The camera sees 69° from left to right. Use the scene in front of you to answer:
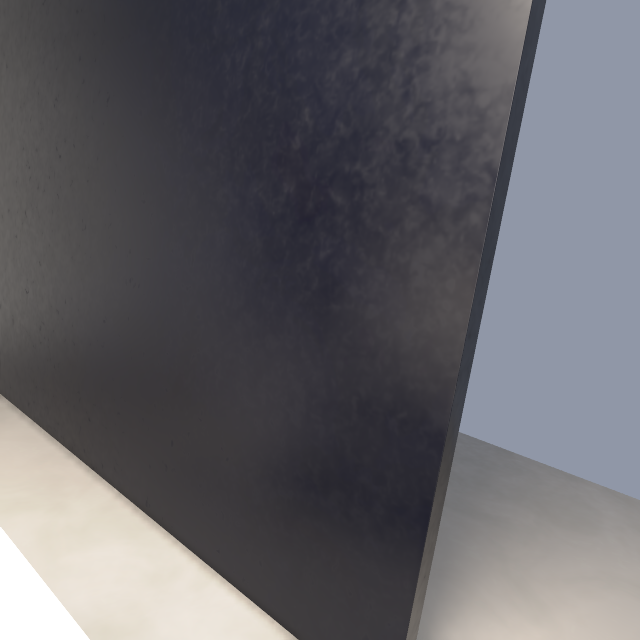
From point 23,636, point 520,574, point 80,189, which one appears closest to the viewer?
point 23,636

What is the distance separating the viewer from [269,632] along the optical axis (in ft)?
4.532

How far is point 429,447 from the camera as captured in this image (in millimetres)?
1071

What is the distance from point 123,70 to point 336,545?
177.2cm

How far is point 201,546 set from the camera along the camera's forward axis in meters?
1.627

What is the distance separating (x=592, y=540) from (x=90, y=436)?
89.37 inches

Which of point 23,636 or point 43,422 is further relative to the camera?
point 43,422

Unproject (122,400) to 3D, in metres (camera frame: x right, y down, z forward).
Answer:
(-0.796, 0.324, 1.887)

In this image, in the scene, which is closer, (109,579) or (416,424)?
(416,424)

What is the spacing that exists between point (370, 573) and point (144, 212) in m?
1.388

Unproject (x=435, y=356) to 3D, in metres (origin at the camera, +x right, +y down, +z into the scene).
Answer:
(0.258, 0.082, 1.047)

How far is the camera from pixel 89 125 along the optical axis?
6.243 feet

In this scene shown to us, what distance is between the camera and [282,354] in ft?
4.371

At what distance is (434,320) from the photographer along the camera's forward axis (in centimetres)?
104.3

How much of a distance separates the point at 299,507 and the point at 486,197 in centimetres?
95.5

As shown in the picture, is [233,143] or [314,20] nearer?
[314,20]

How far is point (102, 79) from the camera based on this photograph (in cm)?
182.0

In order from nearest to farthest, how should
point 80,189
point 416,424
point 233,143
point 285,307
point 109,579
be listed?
point 416,424
point 285,307
point 233,143
point 109,579
point 80,189

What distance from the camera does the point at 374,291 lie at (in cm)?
113.3

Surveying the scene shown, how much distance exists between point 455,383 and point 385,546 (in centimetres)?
46.5

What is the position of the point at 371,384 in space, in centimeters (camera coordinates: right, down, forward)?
(12.7, 15.9, 115.6)

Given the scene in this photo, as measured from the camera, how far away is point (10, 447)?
2.177m

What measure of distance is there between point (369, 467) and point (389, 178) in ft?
2.314
